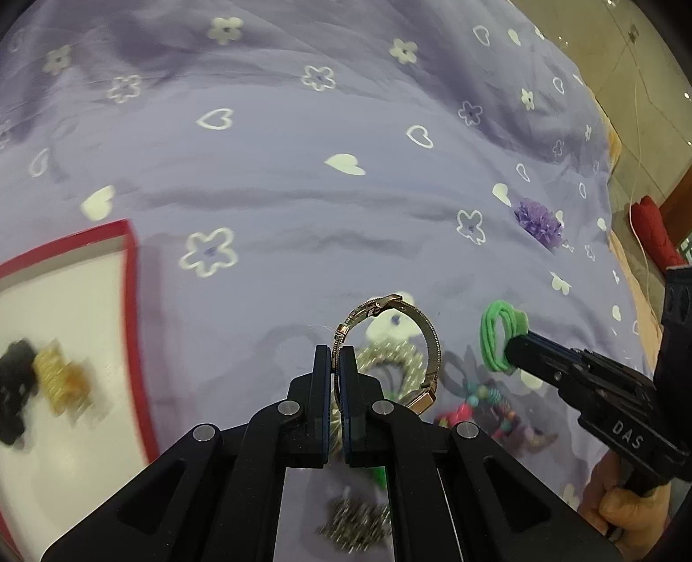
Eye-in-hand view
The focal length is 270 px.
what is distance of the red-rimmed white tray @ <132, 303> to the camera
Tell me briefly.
The distance from the camera to the red-rimmed white tray @ <132, 303> is 13.6 centimetres.
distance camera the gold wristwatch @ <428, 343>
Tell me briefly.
The depth of the gold wristwatch @ <428, 343> is 13.0 centimetres.
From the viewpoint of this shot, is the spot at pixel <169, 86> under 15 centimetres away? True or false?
False
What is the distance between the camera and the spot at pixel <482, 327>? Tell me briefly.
Measured from the camera, the spot at pixel <482, 327> is 14.5 centimetres away.
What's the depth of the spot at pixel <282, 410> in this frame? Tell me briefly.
Measured from the camera, the spot at pixel <282, 410> is 7.4 centimetres away.
